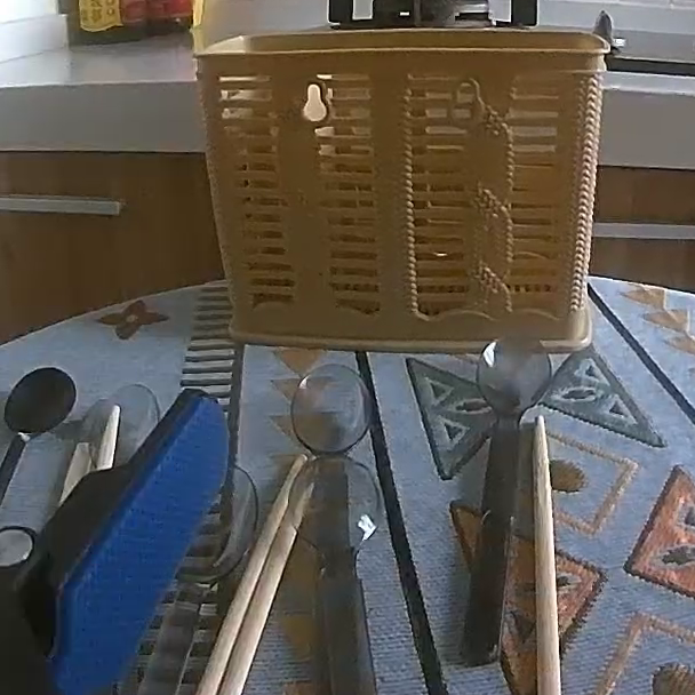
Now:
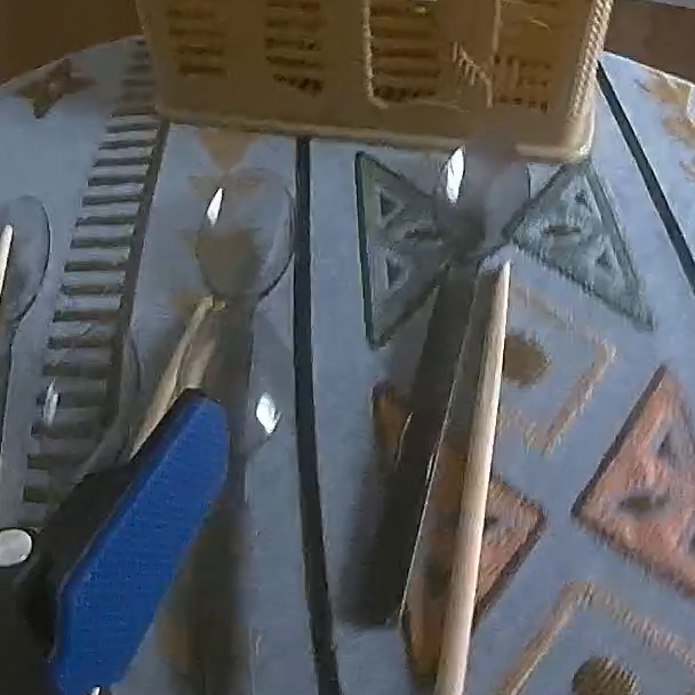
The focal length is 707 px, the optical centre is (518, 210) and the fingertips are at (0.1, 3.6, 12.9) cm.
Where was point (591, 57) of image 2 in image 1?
[582, 265]
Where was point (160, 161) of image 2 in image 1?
[242, 370]
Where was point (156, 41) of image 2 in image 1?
[234, 275]
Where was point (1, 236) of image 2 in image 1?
[110, 413]
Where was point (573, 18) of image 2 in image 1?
[565, 232]
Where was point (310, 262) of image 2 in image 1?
[383, 432]
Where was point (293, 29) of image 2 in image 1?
[352, 258]
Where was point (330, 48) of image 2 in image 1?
[382, 272]
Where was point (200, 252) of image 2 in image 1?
[291, 427]
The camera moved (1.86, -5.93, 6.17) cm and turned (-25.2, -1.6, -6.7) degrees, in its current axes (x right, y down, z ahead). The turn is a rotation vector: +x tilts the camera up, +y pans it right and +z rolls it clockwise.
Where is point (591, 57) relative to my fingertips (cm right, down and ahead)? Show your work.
In image 1: (582, 265)
Lens distortion: small
With the camera's turn undone = (582, 265) rotated by (25.2, 1.6, 6.7) degrees = (619, -48)
Disparity in y = -48 - 57 = -105 px
Pixels from centre = -48 - 210 = -258 px
Depth = (focal length * move down - pixels from centre * move ahead) / disparity = (707 * (-5.93) - (-258) * 6.17) / (-105) = (-4192.51 - (-1591.86)) / (-105) = -2600.65 / (-105) = 24.8 cm
Right of the camera = (x - centre x) * depth / focal length = (591 - 518) * 24.8 / 707 = 2.6 cm
Down from the camera = (y - centre y) * depth / focal length = (57 - 210) * 24.8 / 707 = -5.4 cm
From the fingertips = (right, down, depth) - fingertips = (2.6, -5.4, 24.8) - (0.1, 3.6, 12.9) = (2.5, -9.0, 11.9) cm
If I closed now, would that point be between the fingertips? no
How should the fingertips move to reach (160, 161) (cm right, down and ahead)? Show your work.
In image 1: (242, 370)
Lens distortion: too large to triangulate
Depth: about 25.1 cm
Right of the camera: about -14.0 cm
Down from the camera: about -1.9 cm
From the fingertips = (right, down, depth) - fingertips = (-14.0, -1.9, 25.1) - (0.1, 3.6, 12.9) = (-14.1, -5.5, 12.2) cm
If I closed now, would that point be between the fingertips? no
